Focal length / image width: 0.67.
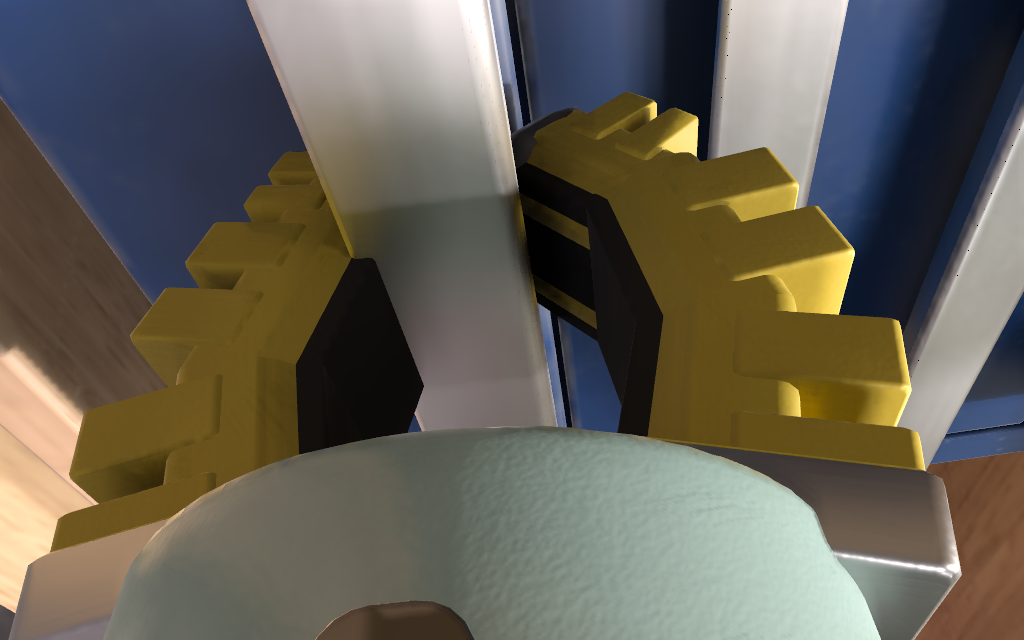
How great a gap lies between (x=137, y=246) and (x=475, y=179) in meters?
0.080

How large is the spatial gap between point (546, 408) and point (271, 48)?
2.88 inches

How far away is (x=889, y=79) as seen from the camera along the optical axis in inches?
6.91

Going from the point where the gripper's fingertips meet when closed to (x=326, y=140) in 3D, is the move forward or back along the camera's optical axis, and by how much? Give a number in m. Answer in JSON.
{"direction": "back", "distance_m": 0.036}

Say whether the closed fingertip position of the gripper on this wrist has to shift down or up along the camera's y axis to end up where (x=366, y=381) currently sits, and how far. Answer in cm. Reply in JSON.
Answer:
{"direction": "down", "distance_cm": 2.3}

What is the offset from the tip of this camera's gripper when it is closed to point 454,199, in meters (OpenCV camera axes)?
(-0.003, -0.001, -0.029)

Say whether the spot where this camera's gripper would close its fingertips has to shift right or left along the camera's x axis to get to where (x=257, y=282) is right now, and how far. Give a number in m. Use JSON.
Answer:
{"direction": "left", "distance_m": 0.028}

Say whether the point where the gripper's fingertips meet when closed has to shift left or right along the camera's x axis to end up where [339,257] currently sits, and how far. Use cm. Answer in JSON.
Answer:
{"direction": "left", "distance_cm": 1.9}

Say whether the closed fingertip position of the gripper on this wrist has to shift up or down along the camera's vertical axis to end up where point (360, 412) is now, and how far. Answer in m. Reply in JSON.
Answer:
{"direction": "down", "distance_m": 0.027}

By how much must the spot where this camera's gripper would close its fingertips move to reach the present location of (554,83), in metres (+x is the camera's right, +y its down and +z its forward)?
(0.015, -0.043, 0.052)

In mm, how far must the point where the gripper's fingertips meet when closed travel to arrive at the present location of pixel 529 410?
32

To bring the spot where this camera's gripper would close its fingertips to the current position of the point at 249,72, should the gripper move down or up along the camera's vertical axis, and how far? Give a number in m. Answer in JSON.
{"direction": "up", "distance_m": 0.024}

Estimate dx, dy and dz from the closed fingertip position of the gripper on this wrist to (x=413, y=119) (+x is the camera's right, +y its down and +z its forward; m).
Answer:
(-0.007, -0.008, -0.037)

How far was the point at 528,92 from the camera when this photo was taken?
17.3 centimetres

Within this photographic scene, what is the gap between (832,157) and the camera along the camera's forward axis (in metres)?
0.191

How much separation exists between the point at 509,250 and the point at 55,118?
7.8 cm

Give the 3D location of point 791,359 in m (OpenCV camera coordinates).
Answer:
(0.027, 0.004, 0.068)

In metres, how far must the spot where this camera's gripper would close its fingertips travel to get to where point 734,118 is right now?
0.061

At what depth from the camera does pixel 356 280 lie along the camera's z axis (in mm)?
91

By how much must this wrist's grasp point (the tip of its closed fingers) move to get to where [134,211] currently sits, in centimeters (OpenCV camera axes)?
(-6.4, -0.5, 0.9)
